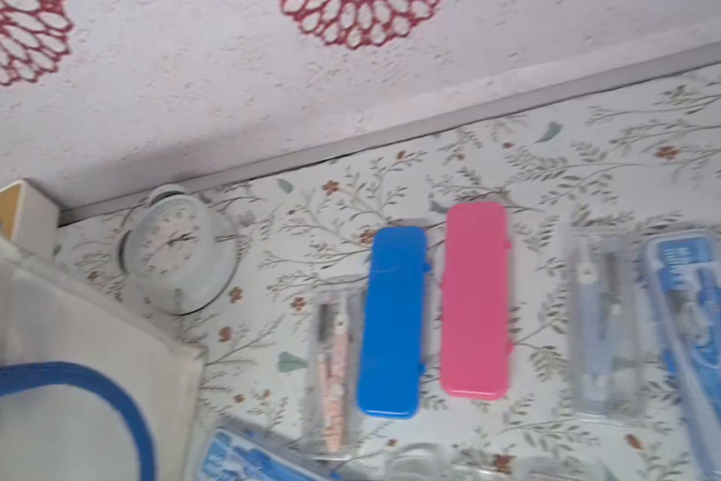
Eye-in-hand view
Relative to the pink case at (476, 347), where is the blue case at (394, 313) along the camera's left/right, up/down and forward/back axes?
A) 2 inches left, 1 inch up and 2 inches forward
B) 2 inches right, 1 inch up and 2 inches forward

A

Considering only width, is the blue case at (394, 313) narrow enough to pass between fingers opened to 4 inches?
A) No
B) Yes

B

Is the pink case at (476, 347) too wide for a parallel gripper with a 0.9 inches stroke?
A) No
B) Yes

B

